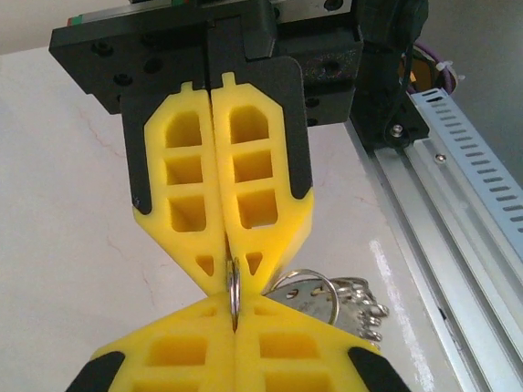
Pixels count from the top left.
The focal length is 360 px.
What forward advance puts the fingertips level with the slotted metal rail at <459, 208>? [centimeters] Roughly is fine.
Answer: 21 cm along the approach axis.
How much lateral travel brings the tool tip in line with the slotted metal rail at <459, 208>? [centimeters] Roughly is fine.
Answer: For the slotted metal rail at <459, 208>: 20 cm to the right.
